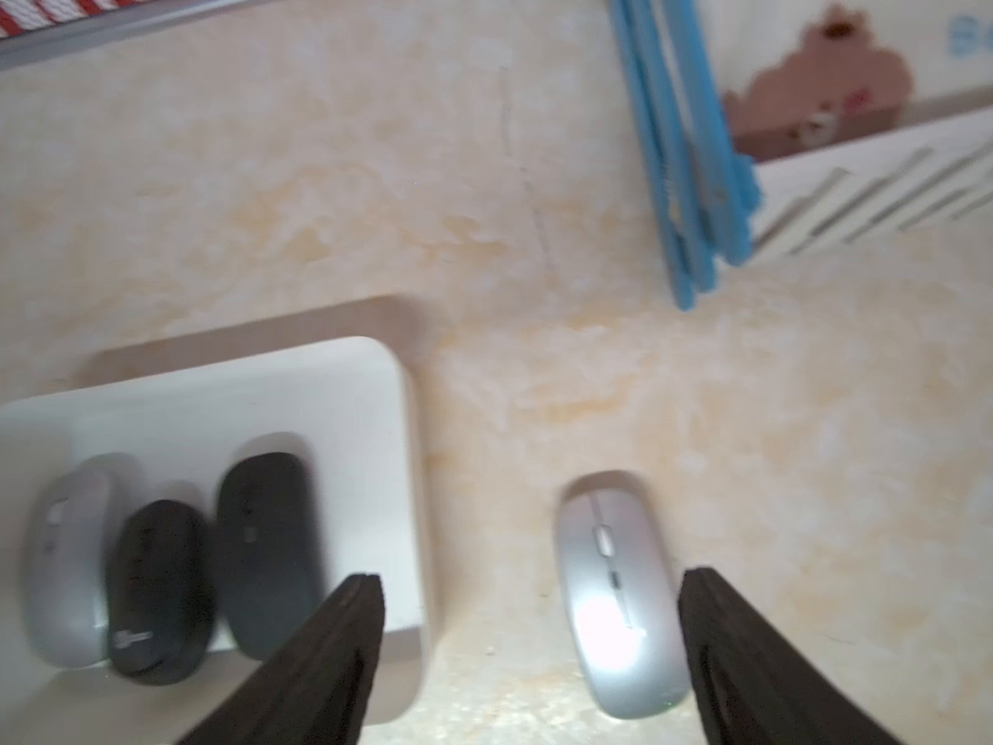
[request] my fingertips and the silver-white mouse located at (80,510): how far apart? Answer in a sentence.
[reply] The distance separating the silver-white mouse located at (80,510) from the fingertips is 12.9 in.
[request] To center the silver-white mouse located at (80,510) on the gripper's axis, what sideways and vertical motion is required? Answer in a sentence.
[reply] The gripper should go 11.0 in to the left and 4.1 in down.
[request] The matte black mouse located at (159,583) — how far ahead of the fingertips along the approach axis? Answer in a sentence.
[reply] In the gripper's forward direction, the gap from the tips to the matte black mouse located at (159,583) measures 3.9 in.
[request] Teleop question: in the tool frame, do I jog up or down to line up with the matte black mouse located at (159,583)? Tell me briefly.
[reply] It's down in the gripper's frame.
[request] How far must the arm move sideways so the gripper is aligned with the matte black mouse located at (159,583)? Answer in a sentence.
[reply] Measured sideways from the fingers, the position of the matte black mouse located at (159,583) is 8.4 in to the left.
